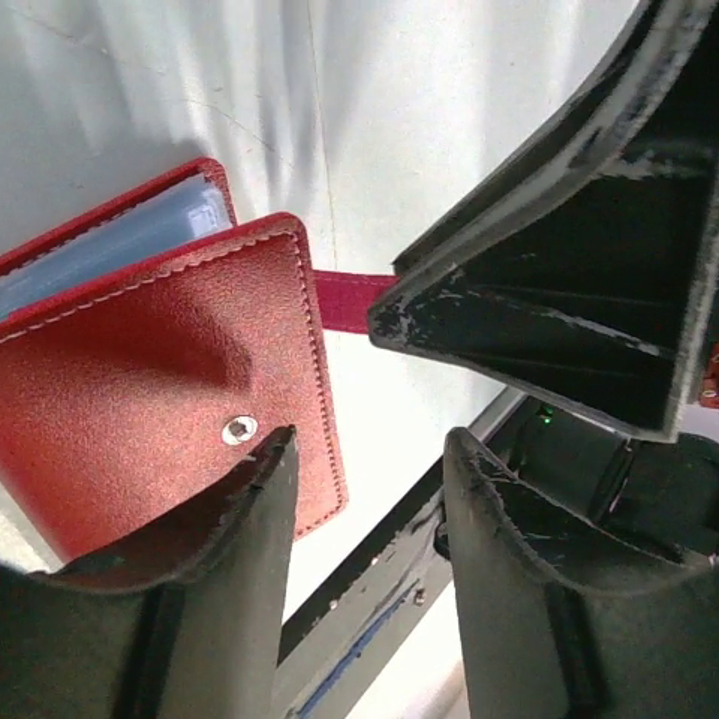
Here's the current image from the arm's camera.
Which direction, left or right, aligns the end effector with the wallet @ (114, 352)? left
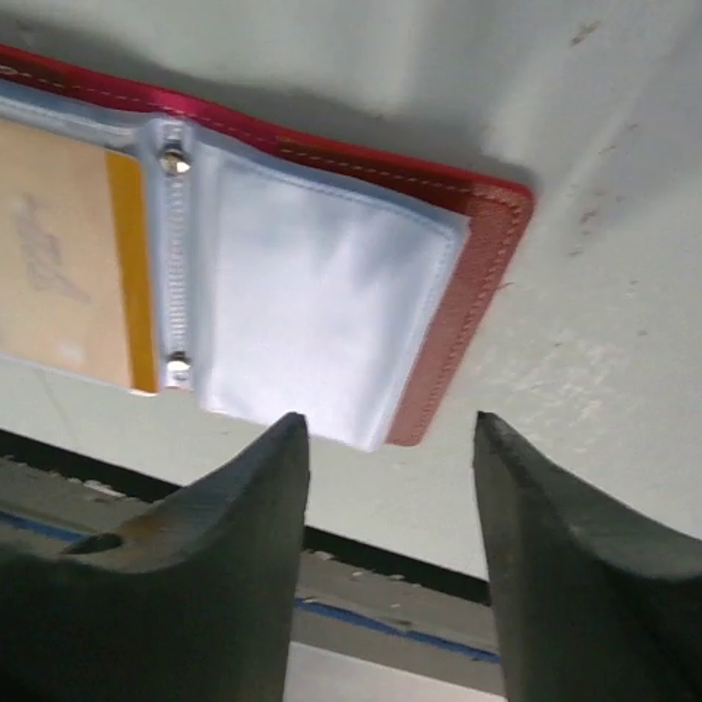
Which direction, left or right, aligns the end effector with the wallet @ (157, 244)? left
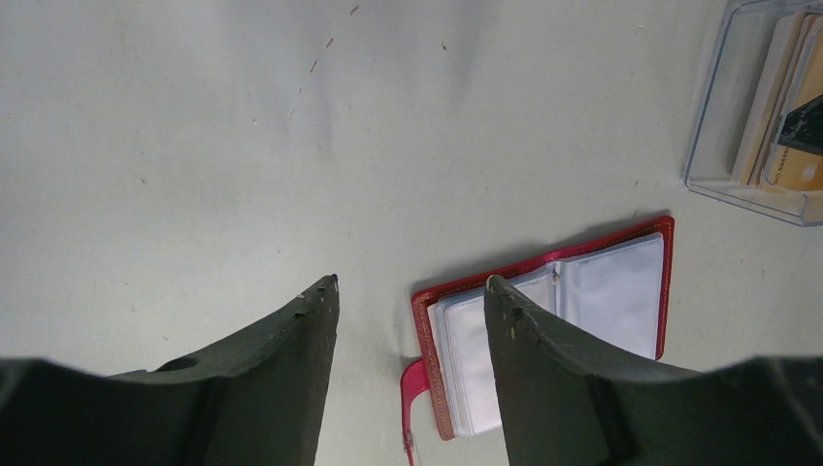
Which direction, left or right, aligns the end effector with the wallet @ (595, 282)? right
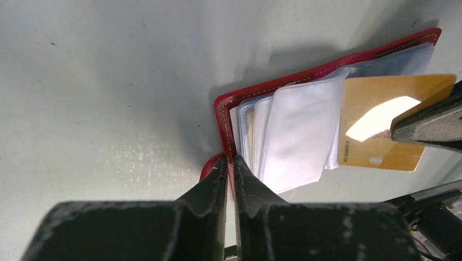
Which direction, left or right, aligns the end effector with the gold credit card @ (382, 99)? right
